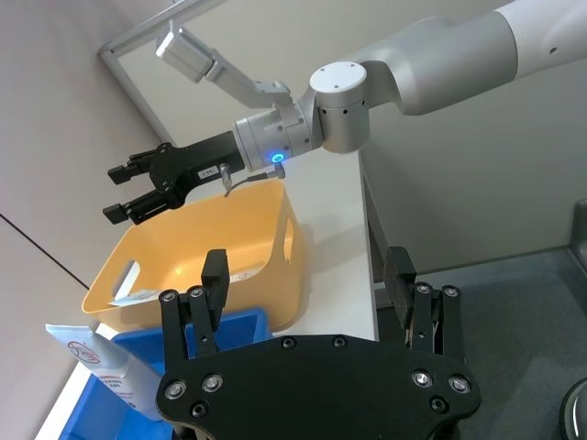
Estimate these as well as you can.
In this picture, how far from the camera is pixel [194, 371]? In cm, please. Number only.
11.0
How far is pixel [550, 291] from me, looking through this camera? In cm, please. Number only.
120.6
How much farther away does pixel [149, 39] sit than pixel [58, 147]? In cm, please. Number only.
12.1
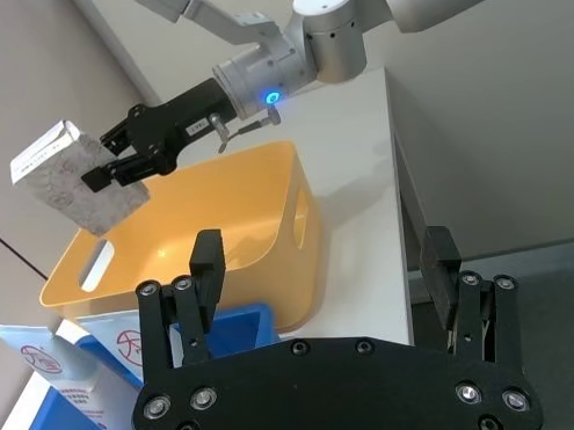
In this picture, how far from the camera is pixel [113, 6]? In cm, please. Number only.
86.3
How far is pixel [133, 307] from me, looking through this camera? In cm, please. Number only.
44.9
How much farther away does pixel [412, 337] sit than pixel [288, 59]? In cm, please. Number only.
7.3
